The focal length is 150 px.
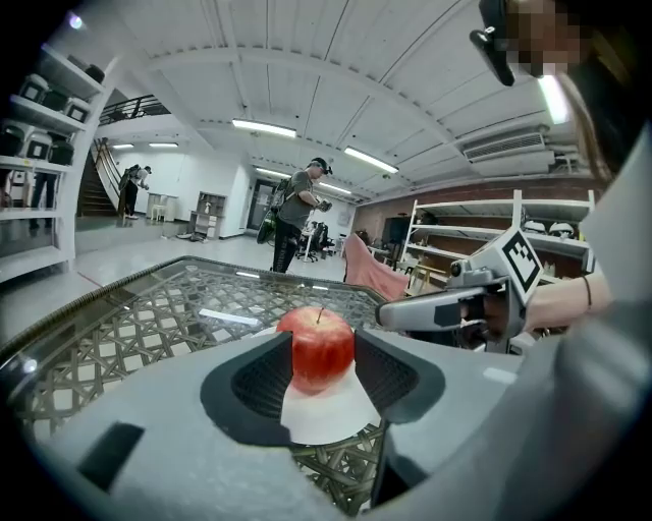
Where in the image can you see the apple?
(323, 348)

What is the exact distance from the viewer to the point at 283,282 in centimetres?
42.1

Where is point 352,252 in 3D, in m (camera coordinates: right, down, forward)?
(0.276, -0.031, 1.586)

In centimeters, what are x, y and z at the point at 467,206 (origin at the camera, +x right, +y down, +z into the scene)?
(239.0, -84.9, 200.6)

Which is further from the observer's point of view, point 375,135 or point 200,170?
point 200,170

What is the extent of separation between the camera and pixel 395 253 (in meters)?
4.055

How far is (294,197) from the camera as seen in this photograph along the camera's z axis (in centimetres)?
150.5

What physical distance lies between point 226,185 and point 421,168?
5.434 m

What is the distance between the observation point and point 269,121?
8.440 ft

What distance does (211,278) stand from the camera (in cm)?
32.6

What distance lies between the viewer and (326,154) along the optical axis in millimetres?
3452

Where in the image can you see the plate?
[321, 415]

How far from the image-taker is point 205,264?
374 mm

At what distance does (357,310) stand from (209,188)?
5.481 m

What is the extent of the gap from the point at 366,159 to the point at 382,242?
8.512 ft

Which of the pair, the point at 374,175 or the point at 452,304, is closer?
the point at 452,304

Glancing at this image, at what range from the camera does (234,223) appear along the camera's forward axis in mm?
4908

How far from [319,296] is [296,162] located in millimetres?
5358

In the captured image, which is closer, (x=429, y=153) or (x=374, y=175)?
(x=429, y=153)

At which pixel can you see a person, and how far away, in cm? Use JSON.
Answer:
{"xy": [295, 214], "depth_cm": 153.9}
